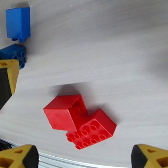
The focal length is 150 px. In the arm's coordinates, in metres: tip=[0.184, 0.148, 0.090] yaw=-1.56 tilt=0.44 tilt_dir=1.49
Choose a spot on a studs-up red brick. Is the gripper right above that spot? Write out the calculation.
Studs-up red brick: at (94, 131)
Going straight down, the gripper lands at: (121, 95)
Offset right in the picture ≈ -0.022 m
Offset up in the picture ≈ -0.045 m
Picture right, in the arm's axes = (cos(yaw), sin(yaw)) = (cos(-1.56), sin(-1.56)) = (0.011, -1.000)
Picture up, in the arm's axes = (-sin(yaw), cos(yaw)) = (1.000, 0.011)
Move = offset right · picture right + offset up · picture up = -0.022 · (0.011, -1.000) + (-0.045) · (1.000, 0.011) = (-0.045, 0.022) m
Goal = tip + move = (0.184, 0.148) + (-0.045, 0.022) = (0.139, 0.170) m
Distance to move = √((-0.045)² + 0.022²) = 0.050 m
Lined up (within 0.02 m)? 0.050 ≥ 0.02, so no
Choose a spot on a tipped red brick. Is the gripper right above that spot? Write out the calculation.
Tipped red brick: at (63, 113)
Going straight down, the gripper lands at: (121, 95)
Offset right in the picture ≈ -0.054 m
Offset up in the picture ≈ -0.019 m
Picture right, in the arm's axes = (cos(yaw), sin(yaw)) = (cos(-1.56), sin(-1.56)) = (0.011, -1.000)
Picture up, in the arm's axes = (-sin(yaw), cos(yaw)) = (1.000, 0.011)
Move = offset right · picture right + offset up · picture up = -0.054 · (0.011, -1.000) + (-0.019) · (1.000, 0.011) = (-0.020, 0.054) m
Goal = tip + move = (0.184, 0.148) + (-0.020, 0.054) = (0.164, 0.202) m
Distance to move = √((-0.020)² + 0.054²) = 0.058 m
Lined up (within 0.02 m)? 0.058 ≥ 0.02, so no
